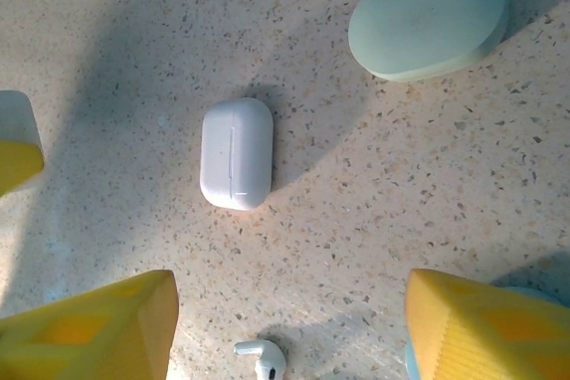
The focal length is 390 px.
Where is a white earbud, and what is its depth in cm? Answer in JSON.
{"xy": [271, 362], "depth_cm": 19.0}
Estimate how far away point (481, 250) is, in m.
0.15
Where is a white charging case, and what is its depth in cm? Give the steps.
Pixel: (236, 168)
Edge pixels: (234, 208), (239, 99)
Apparent size = sqrt((239 - 234)**2 + (208 - 99)**2) = 109 px
Real size ~ 5.7 cm
Distance from the camera = focal length * real size / apparent size = 390 * 5.7 / 109 = 20.4 cm
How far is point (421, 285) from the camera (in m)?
0.08
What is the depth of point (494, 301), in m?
0.07
